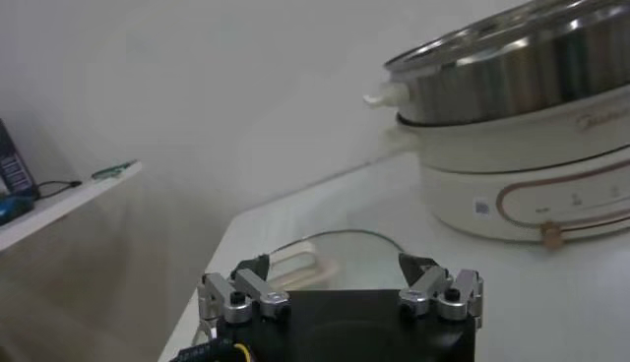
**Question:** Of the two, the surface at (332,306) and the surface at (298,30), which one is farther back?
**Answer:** the surface at (298,30)

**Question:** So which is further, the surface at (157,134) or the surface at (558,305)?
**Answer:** the surface at (157,134)

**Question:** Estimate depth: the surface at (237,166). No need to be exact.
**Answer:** 767 mm

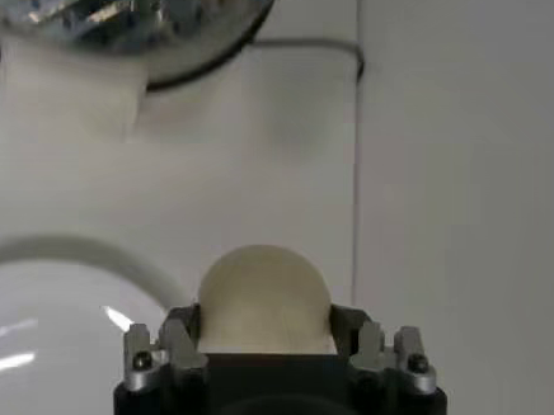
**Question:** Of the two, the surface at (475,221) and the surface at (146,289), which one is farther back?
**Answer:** the surface at (475,221)

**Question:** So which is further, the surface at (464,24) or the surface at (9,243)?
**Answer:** the surface at (464,24)

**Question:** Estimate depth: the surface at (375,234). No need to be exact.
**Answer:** 539 mm

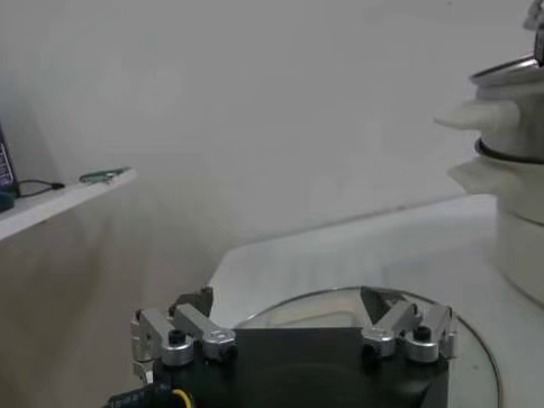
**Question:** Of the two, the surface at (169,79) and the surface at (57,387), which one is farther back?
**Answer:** the surface at (57,387)

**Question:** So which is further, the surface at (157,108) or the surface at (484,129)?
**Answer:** the surface at (157,108)

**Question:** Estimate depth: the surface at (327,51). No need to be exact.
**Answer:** 641 mm

